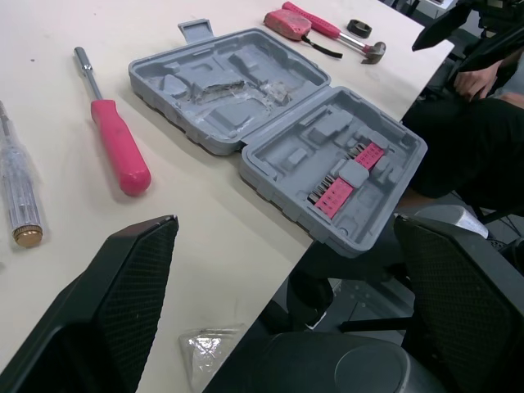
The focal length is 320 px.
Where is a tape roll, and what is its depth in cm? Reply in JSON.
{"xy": [357, 28], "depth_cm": 56.6}
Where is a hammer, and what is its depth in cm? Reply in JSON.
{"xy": [373, 52], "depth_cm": 49.8}
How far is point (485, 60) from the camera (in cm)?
32.6
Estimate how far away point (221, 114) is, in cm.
29.4
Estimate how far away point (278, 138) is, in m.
0.285
